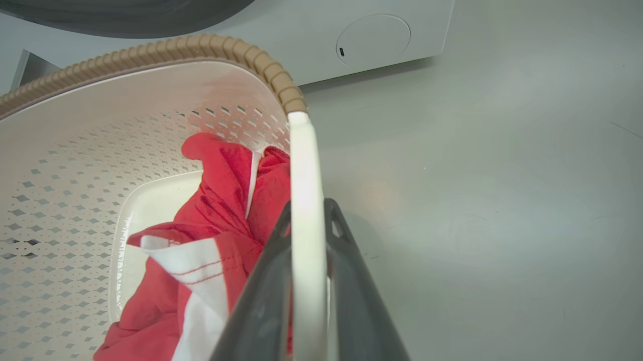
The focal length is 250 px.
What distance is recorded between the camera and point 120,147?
0.212 metres

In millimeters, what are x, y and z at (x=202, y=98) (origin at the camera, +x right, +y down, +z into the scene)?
(-83, -70, 170)

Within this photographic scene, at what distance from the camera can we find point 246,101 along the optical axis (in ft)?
0.541

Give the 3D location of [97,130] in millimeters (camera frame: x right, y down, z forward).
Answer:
(-180, -55, 191)

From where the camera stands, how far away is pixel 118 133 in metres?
0.198

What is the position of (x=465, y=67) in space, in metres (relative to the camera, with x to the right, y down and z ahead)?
(0.172, -0.159, 0.292)

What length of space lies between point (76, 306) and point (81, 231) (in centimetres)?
7.0

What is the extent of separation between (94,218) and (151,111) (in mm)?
147

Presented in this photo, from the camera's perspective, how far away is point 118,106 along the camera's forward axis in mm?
174

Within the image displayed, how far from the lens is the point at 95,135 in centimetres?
19.5

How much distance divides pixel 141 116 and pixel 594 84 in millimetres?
497

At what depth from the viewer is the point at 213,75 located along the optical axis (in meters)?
0.150

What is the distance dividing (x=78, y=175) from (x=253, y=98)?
0.195m

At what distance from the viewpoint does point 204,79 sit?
0.155 m

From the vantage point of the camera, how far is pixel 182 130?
0.202 m

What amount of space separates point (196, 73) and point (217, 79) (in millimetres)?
13

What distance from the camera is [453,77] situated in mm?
293
